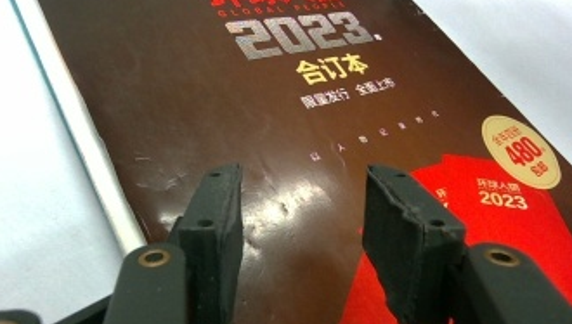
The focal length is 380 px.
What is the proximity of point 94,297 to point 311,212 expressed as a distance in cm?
6.8

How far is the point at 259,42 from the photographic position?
0.165 metres

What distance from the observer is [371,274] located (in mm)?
120

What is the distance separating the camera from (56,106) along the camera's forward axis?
0.117 m

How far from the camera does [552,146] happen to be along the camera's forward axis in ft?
0.650

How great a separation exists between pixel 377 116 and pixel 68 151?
119mm

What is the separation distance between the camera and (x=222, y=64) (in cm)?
15.0

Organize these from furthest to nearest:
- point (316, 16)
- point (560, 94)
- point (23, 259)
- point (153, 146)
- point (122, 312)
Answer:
point (560, 94), point (316, 16), point (153, 146), point (23, 259), point (122, 312)

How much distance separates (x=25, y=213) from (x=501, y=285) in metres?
0.109

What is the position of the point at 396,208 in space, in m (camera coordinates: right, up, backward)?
(0.022, -0.010, -0.077)

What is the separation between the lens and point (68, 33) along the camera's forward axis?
0.130 m

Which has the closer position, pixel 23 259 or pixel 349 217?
pixel 23 259

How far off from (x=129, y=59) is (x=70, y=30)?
2.3cm

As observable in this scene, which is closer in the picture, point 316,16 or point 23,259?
point 23,259

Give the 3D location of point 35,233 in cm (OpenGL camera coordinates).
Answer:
(-6.5, -1.9, -9.5)

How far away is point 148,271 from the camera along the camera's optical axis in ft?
0.207

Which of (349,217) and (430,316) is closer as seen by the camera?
(430,316)

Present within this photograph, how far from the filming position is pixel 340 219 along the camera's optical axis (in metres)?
0.128

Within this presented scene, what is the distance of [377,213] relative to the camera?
8.6cm

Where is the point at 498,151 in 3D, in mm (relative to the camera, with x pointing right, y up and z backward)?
(100, 5, -180)

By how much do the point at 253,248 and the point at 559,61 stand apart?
284 mm

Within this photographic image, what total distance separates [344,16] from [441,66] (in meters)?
0.060

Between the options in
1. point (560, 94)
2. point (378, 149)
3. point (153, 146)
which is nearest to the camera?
point (153, 146)
